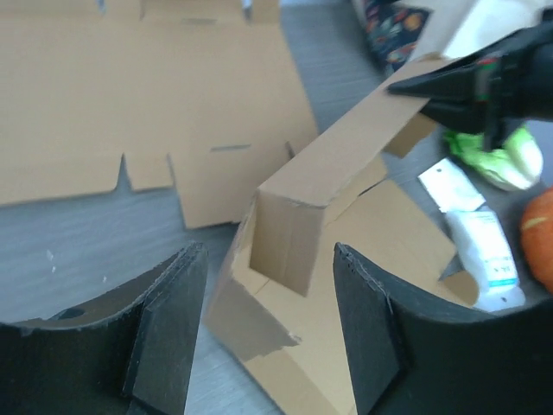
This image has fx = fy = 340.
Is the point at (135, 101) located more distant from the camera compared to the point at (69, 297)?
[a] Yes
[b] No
[a] Yes
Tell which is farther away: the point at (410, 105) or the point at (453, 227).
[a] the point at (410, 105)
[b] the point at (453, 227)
[b] the point at (453, 227)
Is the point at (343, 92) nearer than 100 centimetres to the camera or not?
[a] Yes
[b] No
[a] Yes
